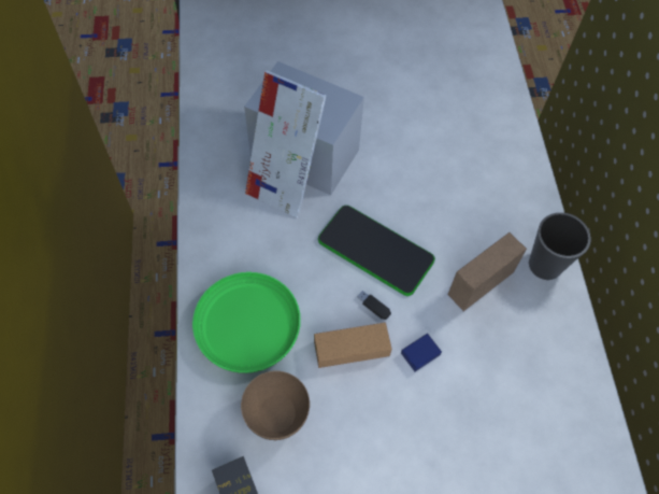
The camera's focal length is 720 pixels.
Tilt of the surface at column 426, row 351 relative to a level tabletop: 0 deg
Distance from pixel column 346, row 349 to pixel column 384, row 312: 8.2cm
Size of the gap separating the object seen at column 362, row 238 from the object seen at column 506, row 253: 3.9cm
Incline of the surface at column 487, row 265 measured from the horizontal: 0 deg
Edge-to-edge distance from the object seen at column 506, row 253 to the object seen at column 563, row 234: 1.6cm
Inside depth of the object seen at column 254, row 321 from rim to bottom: 1.5cm
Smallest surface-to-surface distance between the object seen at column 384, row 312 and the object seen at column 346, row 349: 1.4cm
